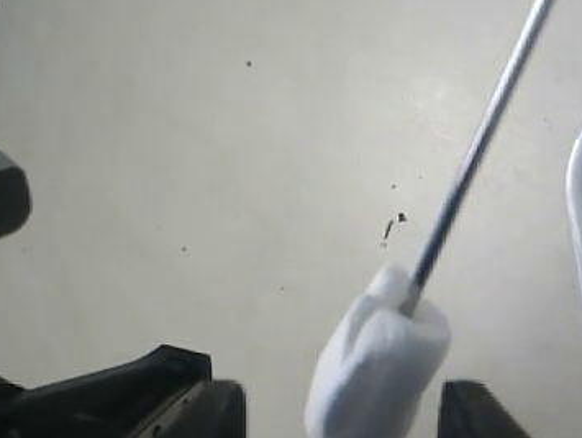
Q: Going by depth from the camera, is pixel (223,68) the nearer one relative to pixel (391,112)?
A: Nope.
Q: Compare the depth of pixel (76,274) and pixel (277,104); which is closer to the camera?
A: pixel (277,104)
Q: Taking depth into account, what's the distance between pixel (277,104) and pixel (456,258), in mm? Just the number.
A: 138
